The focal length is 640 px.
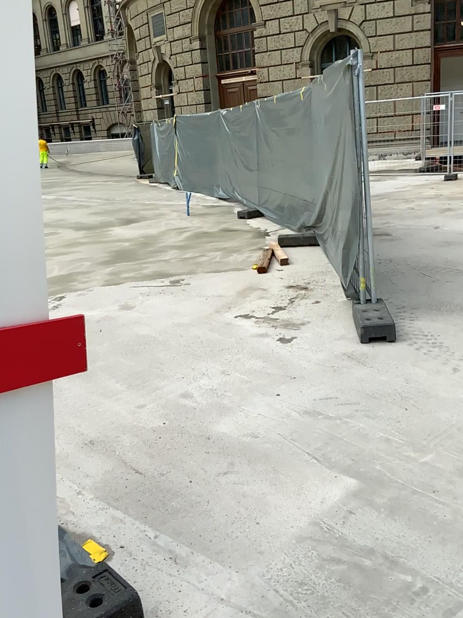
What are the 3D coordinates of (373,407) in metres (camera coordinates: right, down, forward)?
(0.79, 0.55, 3.61)

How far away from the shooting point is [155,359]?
4.52 m

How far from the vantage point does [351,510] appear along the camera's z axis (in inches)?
105

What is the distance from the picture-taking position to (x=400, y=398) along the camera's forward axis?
3.70 m

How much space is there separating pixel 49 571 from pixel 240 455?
161 centimetres

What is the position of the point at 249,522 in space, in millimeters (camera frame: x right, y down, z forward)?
(73, 877, 2641)

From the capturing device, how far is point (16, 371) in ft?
4.84

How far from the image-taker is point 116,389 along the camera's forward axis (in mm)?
4075

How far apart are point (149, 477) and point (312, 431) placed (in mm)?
896

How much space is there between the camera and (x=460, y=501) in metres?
2.69

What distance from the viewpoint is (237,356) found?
14.8 feet

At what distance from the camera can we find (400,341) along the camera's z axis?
457cm

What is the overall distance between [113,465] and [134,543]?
2.19ft

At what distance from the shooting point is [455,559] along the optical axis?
235 cm

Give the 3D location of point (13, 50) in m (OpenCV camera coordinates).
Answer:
(-0.47, -0.56, 1.39)
